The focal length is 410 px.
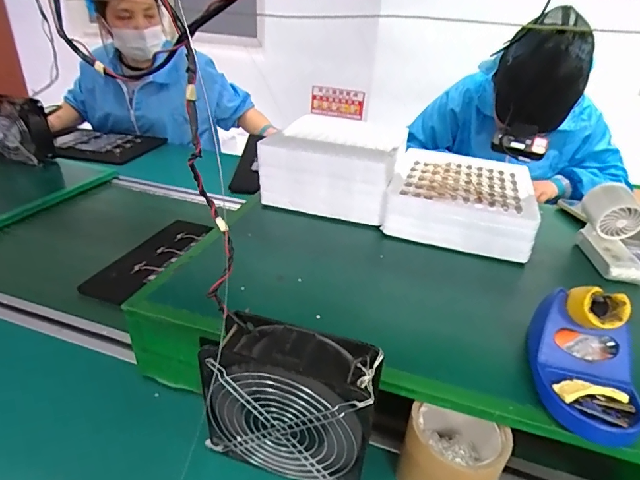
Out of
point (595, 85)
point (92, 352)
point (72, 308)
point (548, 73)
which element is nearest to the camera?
point (92, 352)

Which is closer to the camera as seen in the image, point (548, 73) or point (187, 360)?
point (187, 360)

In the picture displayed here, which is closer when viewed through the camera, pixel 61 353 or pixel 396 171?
pixel 61 353

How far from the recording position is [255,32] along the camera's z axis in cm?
165.9

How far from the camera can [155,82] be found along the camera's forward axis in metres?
1.238

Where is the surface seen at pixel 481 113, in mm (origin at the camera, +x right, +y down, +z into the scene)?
(364, -284, 918)

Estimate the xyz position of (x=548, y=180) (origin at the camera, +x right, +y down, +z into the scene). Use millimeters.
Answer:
(518, -135, 926)

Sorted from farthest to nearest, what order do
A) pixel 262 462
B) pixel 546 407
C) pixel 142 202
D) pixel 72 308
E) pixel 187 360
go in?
pixel 142 202, pixel 72 308, pixel 187 360, pixel 262 462, pixel 546 407

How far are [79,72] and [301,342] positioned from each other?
133.5cm

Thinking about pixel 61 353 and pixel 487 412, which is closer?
pixel 487 412

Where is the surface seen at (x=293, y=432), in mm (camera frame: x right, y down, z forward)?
(-23, 167, 355)

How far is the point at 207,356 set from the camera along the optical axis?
0.339 metres

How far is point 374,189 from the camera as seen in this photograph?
593mm

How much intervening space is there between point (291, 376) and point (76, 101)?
4.961 feet

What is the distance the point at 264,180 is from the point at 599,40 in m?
1.556

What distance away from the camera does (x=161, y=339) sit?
1.443 feet

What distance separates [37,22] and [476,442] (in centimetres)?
115.0

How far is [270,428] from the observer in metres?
0.360

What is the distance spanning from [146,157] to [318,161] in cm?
74.0

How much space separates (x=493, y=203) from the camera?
0.567 m

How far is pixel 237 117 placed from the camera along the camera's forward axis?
131.7 cm

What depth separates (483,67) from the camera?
862 millimetres

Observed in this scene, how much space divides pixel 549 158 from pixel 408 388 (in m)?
0.773
